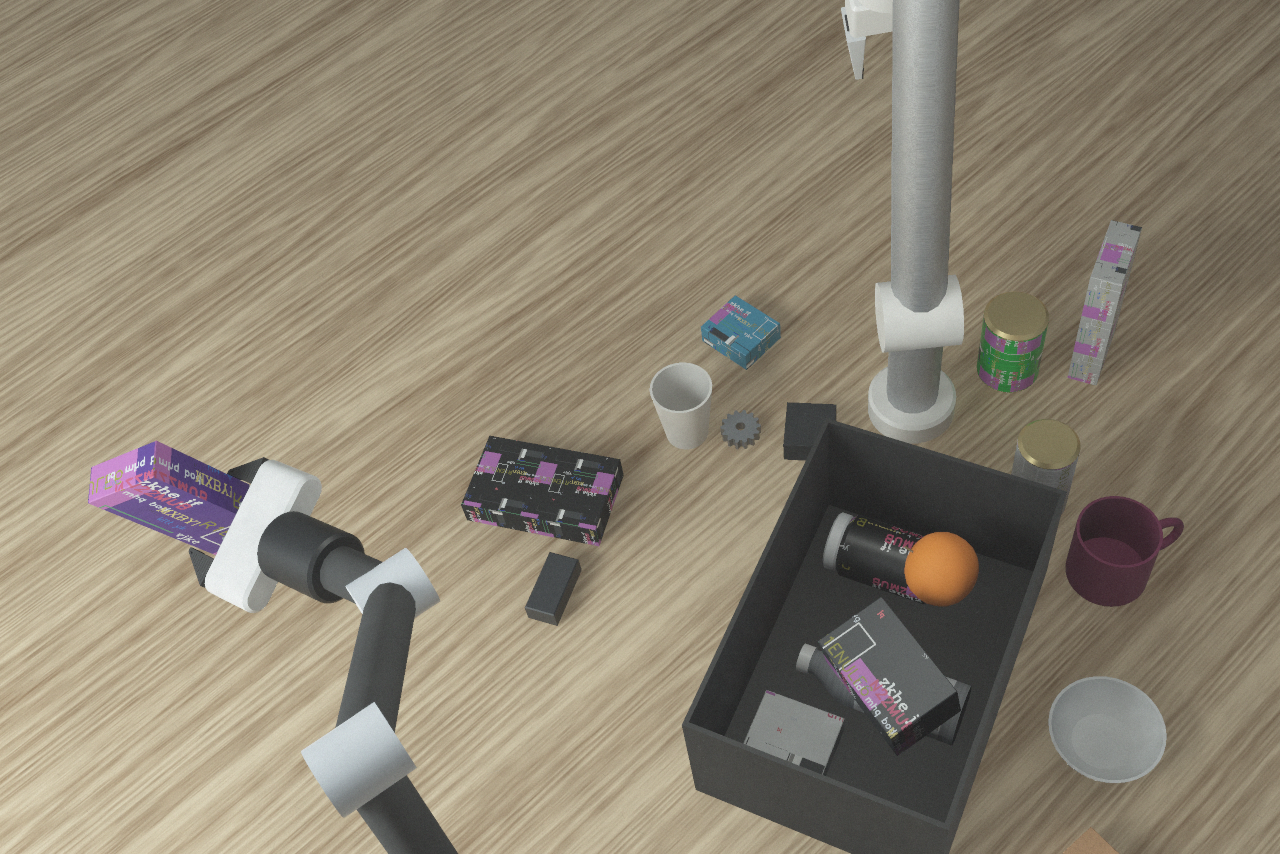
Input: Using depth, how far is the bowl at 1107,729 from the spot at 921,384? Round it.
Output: Close to 0.4 m.
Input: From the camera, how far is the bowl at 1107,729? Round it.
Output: That's 1.5 m.
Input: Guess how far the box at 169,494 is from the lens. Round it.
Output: The depth is 1.3 m.
